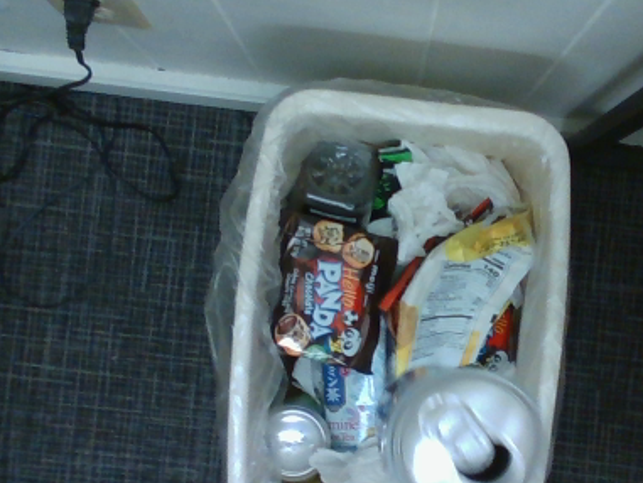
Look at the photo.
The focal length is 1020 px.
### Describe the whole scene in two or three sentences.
A pale, plastic-lined bin stands on a dark carpet next to a light wall, seen from above. It holds snack wrappers, crumpled white paper, a clear plastic container and metal cans. A black cable lies on the carpet to the left.

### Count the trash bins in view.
There is one trash bin.

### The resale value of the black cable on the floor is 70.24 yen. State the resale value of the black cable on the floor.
The black cable's resale value is 70.24 yen.

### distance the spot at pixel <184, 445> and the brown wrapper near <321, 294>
43.4 centimetres

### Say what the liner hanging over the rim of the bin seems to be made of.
Clear, thin plastic

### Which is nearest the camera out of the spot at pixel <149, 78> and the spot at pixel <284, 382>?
the spot at pixel <284, 382>

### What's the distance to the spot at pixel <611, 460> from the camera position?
125.9 centimetres

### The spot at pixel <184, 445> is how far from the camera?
125.6 centimetres

